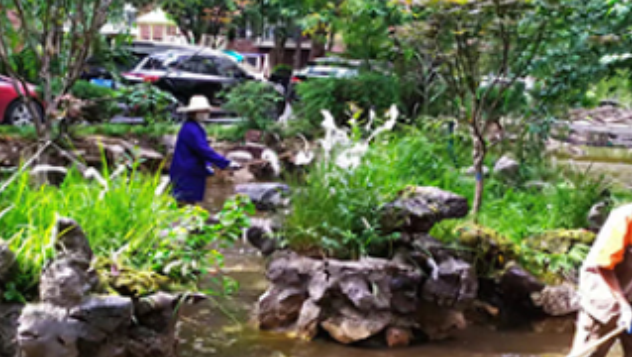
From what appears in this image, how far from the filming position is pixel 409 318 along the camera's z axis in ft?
22.3

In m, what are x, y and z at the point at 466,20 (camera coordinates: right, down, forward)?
(1.38, -1.44, 8.13)

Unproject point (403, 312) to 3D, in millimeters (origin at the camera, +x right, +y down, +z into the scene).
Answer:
(674, 1034, 6739)

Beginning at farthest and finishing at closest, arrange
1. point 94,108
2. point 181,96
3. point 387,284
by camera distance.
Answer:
point 181,96 > point 94,108 > point 387,284

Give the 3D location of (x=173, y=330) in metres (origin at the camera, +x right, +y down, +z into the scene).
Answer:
(-0.94, 1.00, 5.79)

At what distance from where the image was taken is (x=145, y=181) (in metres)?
6.23

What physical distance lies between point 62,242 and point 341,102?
36.9 feet

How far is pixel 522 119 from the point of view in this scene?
37.7 ft

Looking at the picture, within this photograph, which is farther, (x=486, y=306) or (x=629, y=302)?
(x=486, y=306)

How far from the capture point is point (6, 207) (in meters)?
5.69

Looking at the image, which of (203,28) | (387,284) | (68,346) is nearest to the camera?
(68,346)

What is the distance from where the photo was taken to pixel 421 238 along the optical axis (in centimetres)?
704

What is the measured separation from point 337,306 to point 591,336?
2.04 meters

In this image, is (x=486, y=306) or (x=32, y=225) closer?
(x=32, y=225)

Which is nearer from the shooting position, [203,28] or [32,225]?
[32,225]

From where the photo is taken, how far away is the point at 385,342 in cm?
668

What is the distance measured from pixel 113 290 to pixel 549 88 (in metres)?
5.87

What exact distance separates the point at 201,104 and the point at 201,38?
991 inches

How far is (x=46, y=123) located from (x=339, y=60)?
31.7 feet

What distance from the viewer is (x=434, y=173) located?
8589mm

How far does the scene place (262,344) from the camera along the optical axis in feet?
21.3

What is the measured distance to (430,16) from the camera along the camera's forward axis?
828 centimetres

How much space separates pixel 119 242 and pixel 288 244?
160 centimetres
